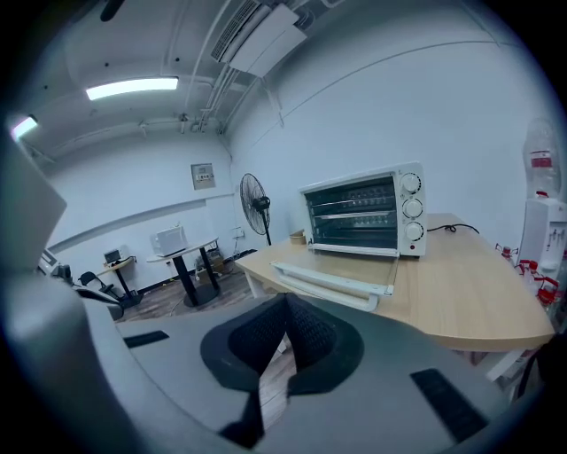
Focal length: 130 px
Input: Guess how far the spot at (407, 193) is from the lens.
Options: 7.2 inches | 3.4 inches | 4.9 inches | 10.5 inches
Output: 10.5 inches
Input: need distance the spot at (255, 258) to the spot at (378, 147)
Options: 83.0 inches | 50.8 inches
Output: 50.8 inches
Input: Which is at less depth: the spot at (396, 156) or the spot at (292, 163)?
Options: the spot at (396, 156) | the spot at (292, 163)
Output: the spot at (396, 156)
Input: How far away does the spot at (378, 147) sit from the point where this was shot?
Options: 35.5 inches | 70.0 inches | 138.1 inches
Output: 35.5 inches
Input: Find the distance between the spot at (218, 124) and the camera.
Options: 143.6 inches | 94.1 inches
Output: 94.1 inches
Input: Next: the spot at (309, 171) or the spot at (255, 258), which is closer to the camera?
Options: the spot at (255, 258) | the spot at (309, 171)
Output: the spot at (255, 258)
Input: Based on this photo, what's the distance between the spot at (309, 171) and the spot at (396, 156)?
Options: 22.1 inches | 35.6 inches
Output: 35.6 inches
